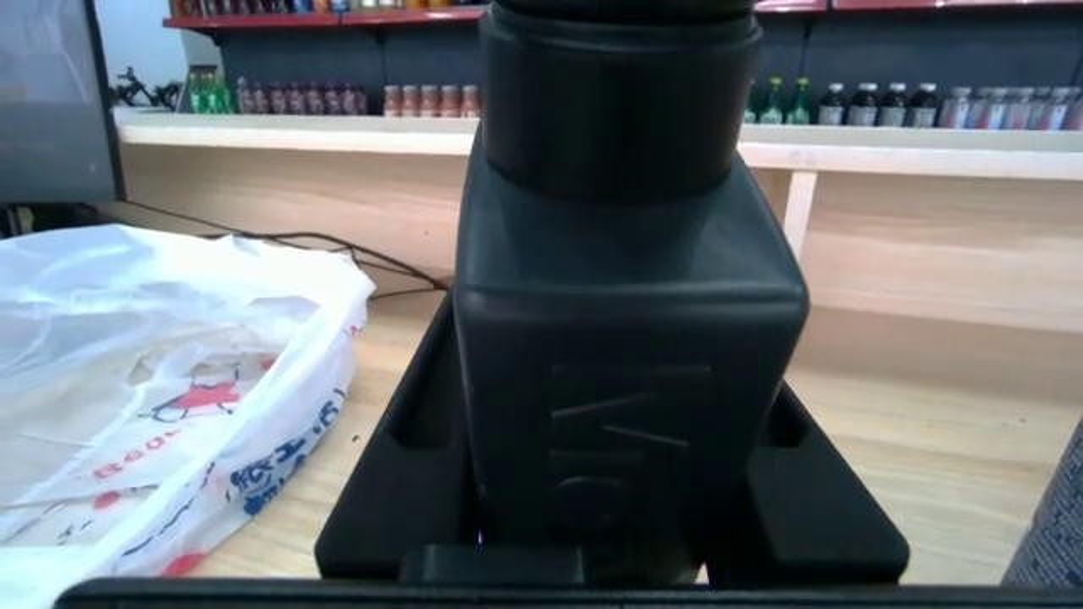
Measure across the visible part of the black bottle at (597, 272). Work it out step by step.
Physical size ≈ 3.6 cm
Endpoints: (456, 272), (799, 272)
Size in the image = 799 - 456 = 343 px
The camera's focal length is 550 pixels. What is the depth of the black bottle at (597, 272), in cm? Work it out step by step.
Depth = focal length × physical size / size in the image = 550 × 3.6 / 343 = 5.8 cm
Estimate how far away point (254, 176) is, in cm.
66.3
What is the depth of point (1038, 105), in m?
1.32
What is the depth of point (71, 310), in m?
0.39
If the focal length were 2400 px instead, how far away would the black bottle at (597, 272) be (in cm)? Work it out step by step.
Depth = focal length × physical size / size in the image = 2400 × 3.6 / 343 = 25.2 cm
